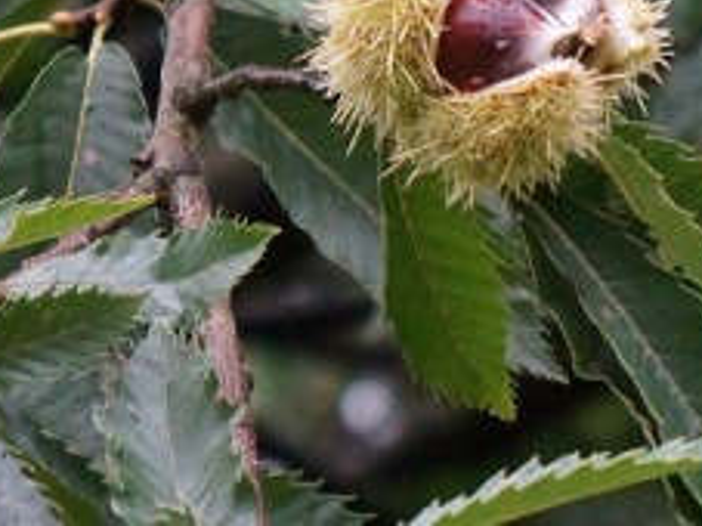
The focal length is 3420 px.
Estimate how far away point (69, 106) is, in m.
0.774
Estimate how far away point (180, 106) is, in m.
0.712
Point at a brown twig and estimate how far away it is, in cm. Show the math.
Location: (248, 81)
Endpoints: (177, 100), (320, 75)
Span in pixels = √((320 − 177)² + (100 − 75)²) = 145 px
True span ≈ 3.0 cm
Depth = focal length × true span / span in pixels = 3420 × 3.0 / 145 = 70.8 cm
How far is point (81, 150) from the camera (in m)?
0.770
